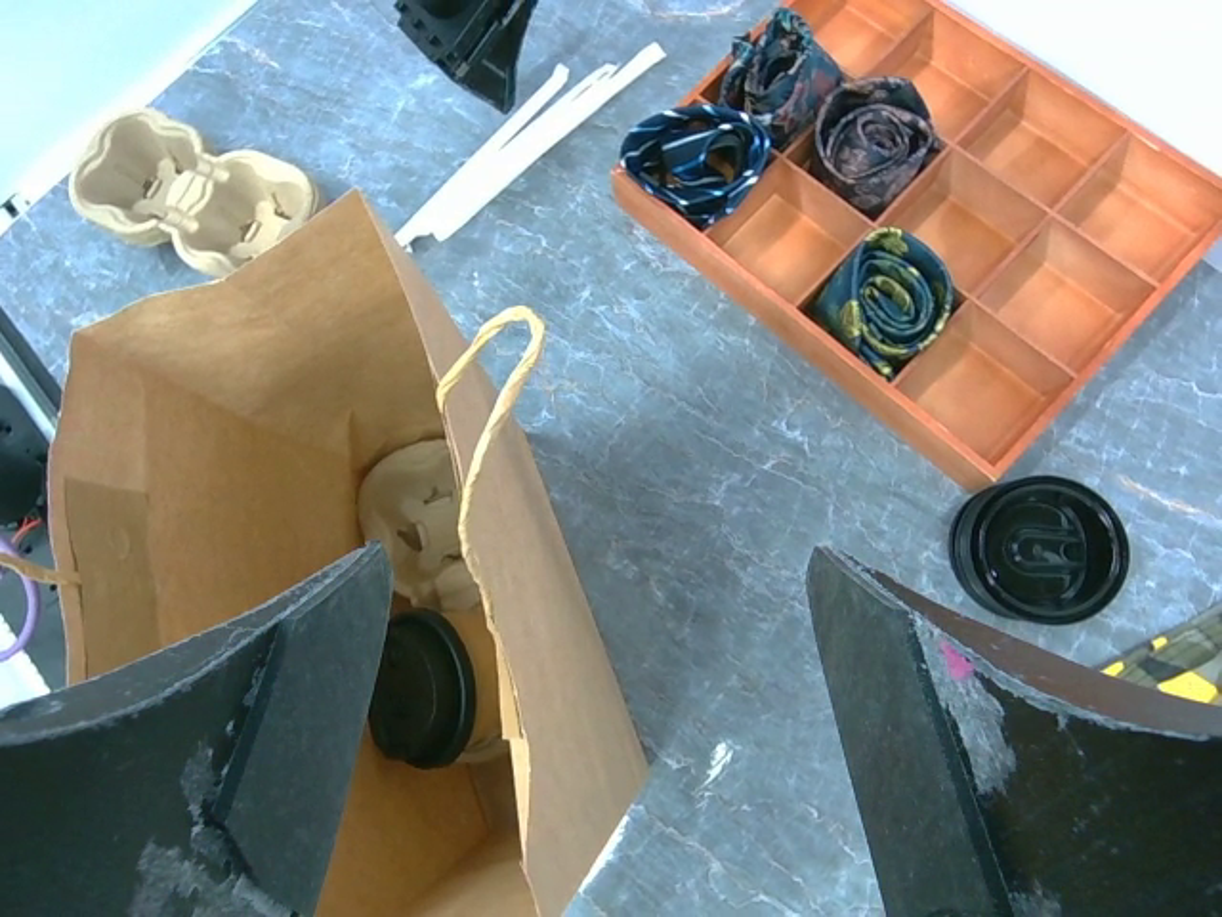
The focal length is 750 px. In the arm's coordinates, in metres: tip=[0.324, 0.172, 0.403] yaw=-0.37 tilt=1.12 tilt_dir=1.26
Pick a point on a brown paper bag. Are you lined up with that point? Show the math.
Brown paper bag: pixel (231, 405)
Spot straight below the gripper: (663, 627)
Offset right in the image ≈ -0.200 m
Offset up in the image ≈ 0.099 m
Image right, in the arm's axes = (cos(yaw), sin(yaw)) = (cos(-0.37), sin(-0.37)) = (0.932, -0.362)
Image up, in the arm's axes = (-sin(yaw), cos(yaw)) = (0.362, 0.932)
Move = offset right × image right + offset up × image up = -0.200 × (0.932, -0.362) + 0.099 × (0.362, 0.932) = (-0.151, 0.165) m
Target = tip + move = (0.324, 0.172) + (-0.151, 0.165) = (0.173, 0.337) m
Length of the move = √((-0.151)² + 0.165²) = 0.224 m
Lined up (within 0.02 m)? 0.224 ≥ 0.02, so no
